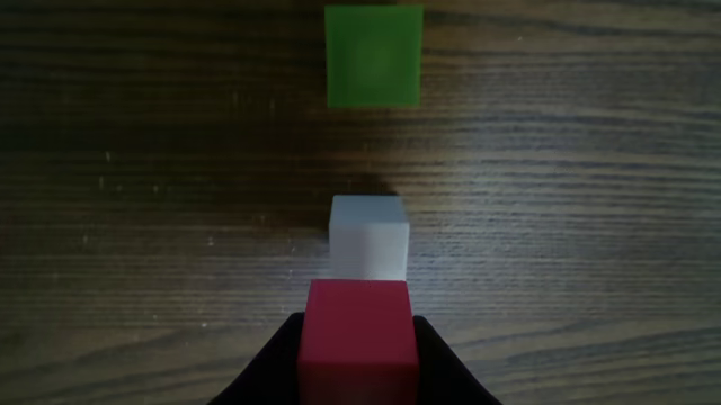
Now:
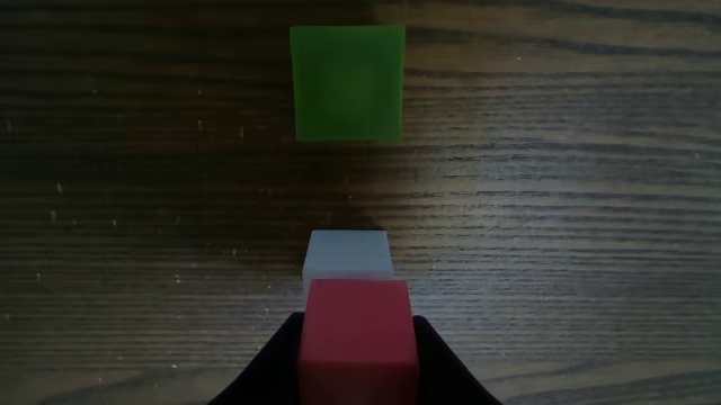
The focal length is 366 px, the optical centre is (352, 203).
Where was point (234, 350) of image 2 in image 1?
[260, 309]
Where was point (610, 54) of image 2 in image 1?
[600, 35]
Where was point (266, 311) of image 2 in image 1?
[290, 272]
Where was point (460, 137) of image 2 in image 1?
[467, 110]
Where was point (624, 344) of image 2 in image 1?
[615, 304]
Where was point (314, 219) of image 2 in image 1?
[336, 185]
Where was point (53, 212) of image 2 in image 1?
[101, 178]
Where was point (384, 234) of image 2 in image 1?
[399, 199]
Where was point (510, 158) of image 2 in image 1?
[512, 129]
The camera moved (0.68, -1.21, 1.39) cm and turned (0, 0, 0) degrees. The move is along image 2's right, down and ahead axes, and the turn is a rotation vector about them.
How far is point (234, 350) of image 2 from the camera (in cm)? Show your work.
Same point in image 1: (260, 309)
Lens distortion: small
With the camera's turn undone = (260, 309) rotated by (0, 0, 0) degrees = (260, 309)
Shift in y = 309 - 350 = -41 px
Pixels from centre = 309 - 203 = 106 px
Depth = (focal length * move down - pixels from centre * move ahead) / shift = (366 * (-1.21) - 106 * 1.39) / (-41) = (-442.86 - 147.34) / (-41) = -590.2 / (-41) = 14.4 cm
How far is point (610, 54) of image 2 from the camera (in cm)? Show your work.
Same point in image 1: (600, 35)
Lens distortion: small
With the camera's turn undone = (600, 35) rotated by (0, 0, 0) degrees = (600, 35)
Shift in y = 35 - 54 = -19 px
Pixels from centre = 35 - 203 = -168 px
Depth = (focal length * move down - pixels from centre * move ahead) / shift = (366 * (-1.21) - (-168) * 1.39) / (-19) = (-442.86 - (-233.52)) / (-19) = -209.34 / (-19) = 11.0 cm
